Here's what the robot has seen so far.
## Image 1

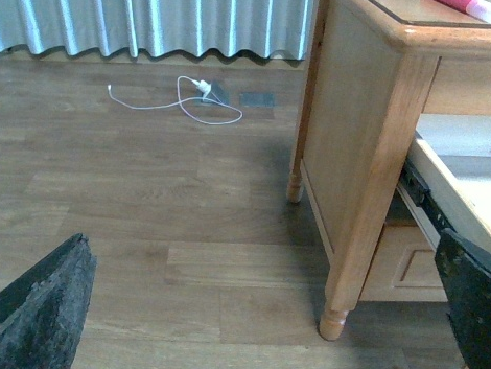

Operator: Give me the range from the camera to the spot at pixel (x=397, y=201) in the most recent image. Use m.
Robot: 0.511 m
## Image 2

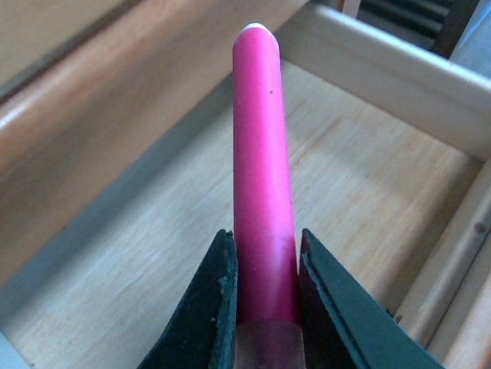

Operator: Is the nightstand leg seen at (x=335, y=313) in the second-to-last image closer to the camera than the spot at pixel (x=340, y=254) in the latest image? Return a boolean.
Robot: False
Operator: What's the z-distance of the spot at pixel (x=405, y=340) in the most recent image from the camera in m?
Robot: 0.065 m
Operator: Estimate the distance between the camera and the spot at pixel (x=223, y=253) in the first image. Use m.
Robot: 0.841 m
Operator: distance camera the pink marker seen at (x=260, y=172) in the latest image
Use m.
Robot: 0.102 m
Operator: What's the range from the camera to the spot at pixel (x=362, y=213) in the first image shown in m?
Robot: 0.517 m
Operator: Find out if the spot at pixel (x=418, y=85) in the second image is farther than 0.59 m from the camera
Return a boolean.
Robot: False
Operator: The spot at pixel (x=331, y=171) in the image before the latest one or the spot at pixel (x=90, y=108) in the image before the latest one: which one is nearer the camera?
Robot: The spot at pixel (x=331, y=171) in the image before the latest one
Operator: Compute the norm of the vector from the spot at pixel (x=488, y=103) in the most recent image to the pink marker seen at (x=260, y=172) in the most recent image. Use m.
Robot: 0.270 m
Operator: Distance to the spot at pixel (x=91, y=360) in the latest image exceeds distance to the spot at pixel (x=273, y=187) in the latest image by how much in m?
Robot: 0.172 m
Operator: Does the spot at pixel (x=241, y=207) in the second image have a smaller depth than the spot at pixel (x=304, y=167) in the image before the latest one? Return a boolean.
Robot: True
